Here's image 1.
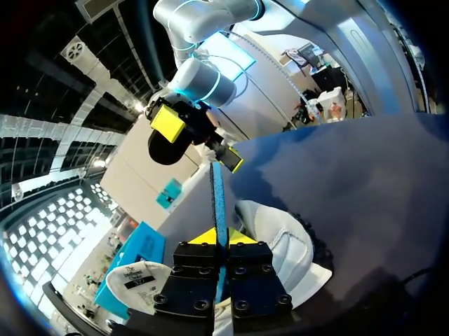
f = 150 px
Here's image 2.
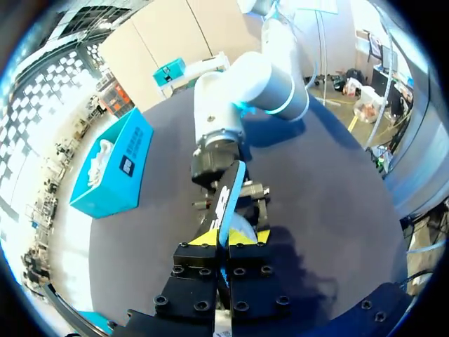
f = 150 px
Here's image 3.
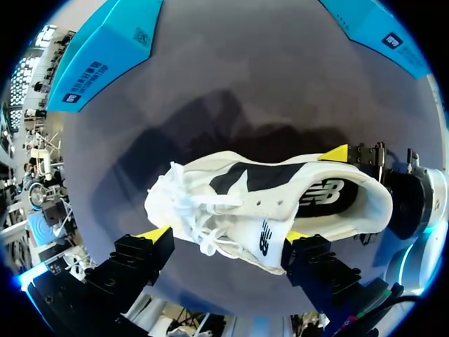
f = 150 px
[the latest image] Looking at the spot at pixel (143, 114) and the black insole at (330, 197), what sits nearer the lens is the black insole at (330, 197).
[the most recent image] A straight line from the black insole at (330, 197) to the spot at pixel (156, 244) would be 0.18 m long.
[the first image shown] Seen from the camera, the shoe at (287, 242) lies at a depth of 0.10 m.
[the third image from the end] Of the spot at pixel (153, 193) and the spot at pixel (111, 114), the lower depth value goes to the spot at pixel (153, 193).
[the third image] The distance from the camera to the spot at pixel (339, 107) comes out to 0.15 m.
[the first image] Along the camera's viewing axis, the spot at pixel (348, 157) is 0.18 m out.
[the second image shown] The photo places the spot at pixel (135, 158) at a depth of 0.43 m.
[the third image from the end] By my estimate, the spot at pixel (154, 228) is 2.32 m from the camera.
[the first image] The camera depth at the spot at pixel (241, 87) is 2.00 m.
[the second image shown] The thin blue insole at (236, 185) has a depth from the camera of 0.12 m.
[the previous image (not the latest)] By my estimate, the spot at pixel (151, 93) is 1.96 m from the camera.
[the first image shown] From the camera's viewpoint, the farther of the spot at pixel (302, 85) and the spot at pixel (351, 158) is the spot at pixel (302, 85).
